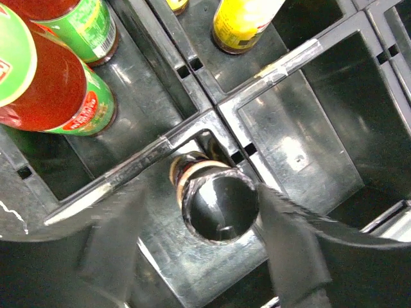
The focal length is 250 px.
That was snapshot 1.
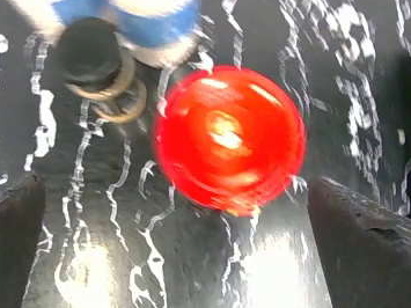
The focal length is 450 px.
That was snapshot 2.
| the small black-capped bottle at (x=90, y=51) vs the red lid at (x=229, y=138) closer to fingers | The red lid. |
